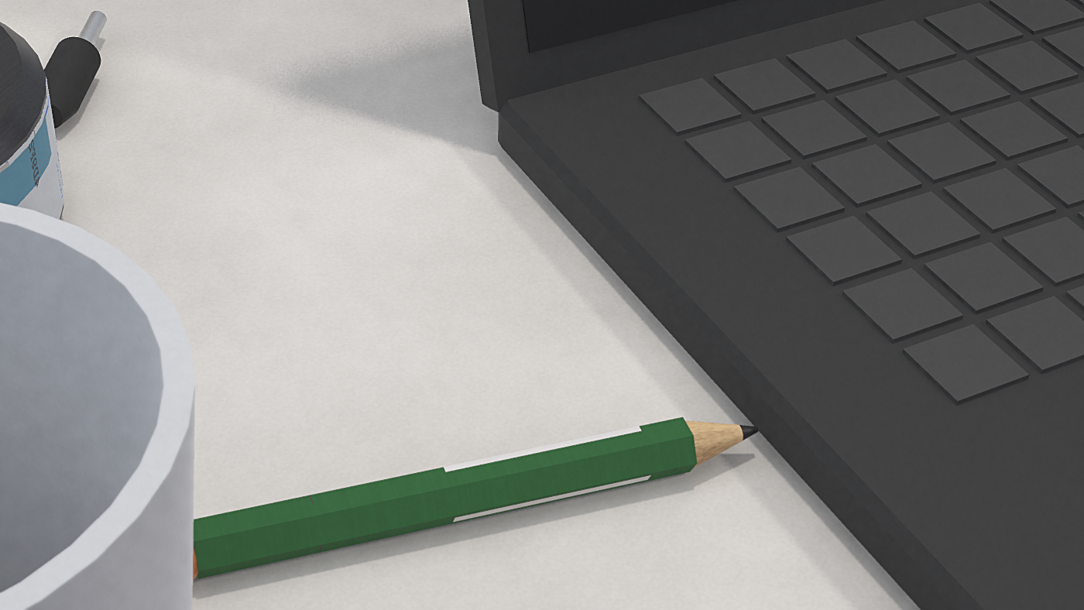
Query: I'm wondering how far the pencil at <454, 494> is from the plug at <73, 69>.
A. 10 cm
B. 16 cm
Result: B
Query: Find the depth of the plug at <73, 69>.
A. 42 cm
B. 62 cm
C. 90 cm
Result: A
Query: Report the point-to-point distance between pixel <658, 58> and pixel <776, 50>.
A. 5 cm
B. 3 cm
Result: B
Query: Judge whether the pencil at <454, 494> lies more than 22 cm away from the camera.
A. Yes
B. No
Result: A
